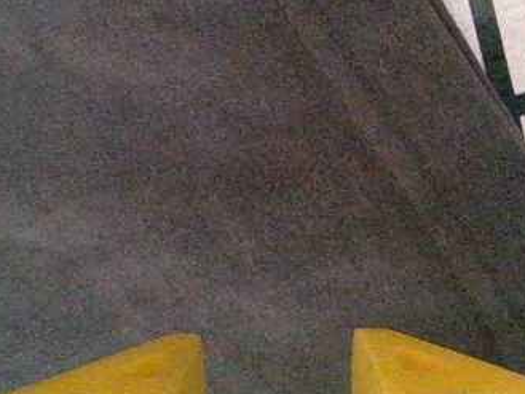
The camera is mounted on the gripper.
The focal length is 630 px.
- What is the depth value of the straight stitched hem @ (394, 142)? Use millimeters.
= 118
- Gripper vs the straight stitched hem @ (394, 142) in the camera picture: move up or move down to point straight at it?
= up
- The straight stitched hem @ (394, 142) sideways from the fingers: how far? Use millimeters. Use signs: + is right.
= +22
